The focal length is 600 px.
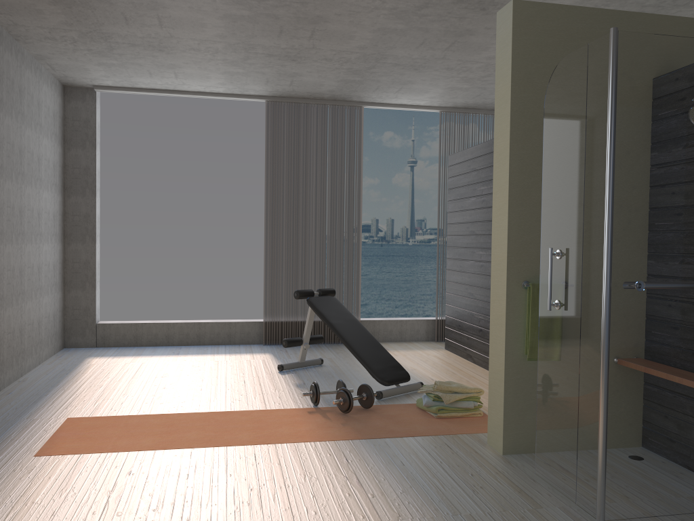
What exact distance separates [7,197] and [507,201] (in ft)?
12.5

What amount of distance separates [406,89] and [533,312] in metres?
3.61

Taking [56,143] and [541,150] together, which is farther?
[56,143]

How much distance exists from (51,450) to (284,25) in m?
3.22

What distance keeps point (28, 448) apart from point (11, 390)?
1500 mm

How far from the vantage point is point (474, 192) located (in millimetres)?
5921

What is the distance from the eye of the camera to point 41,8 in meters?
4.17

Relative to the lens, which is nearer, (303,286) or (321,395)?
(321,395)

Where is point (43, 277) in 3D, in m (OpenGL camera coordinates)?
(-2.86, -0.16, -5.66)

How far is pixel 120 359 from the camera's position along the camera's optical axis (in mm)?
5873

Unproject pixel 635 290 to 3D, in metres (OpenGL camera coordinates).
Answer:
(1.21, -0.12, -2.53)

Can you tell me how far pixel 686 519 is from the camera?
2.60 meters

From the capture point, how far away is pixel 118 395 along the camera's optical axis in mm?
4524

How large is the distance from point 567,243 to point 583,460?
969mm

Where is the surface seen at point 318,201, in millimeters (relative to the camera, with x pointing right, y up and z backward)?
(-327, 673, -6818)

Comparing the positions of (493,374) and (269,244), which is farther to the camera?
(269,244)

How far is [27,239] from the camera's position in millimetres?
5185

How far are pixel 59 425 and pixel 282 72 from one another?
11.8 feet

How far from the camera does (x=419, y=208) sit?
36293 mm

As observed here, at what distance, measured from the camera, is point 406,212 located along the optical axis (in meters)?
36.6

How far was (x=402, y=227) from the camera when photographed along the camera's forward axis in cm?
3667

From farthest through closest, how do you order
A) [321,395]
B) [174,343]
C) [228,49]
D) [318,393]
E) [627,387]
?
[174,343] → [228,49] → [321,395] → [318,393] → [627,387]

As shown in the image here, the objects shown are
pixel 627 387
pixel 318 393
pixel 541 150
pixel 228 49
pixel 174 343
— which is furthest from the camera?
pixel 174 343
